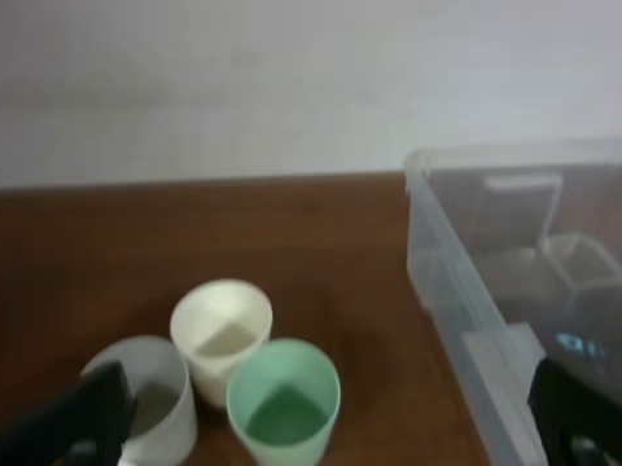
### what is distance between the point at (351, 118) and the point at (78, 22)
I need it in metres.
0.338 m

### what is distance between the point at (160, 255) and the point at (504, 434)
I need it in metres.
0.401 m

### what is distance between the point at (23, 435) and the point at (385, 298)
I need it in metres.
0.404 m

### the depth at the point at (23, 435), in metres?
0.066 m

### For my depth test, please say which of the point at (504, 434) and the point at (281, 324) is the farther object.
the point at (281, 324)

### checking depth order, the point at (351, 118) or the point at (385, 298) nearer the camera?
the point at (385, 298)

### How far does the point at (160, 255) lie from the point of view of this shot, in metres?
0.507 m

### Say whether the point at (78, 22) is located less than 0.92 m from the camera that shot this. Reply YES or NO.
YES

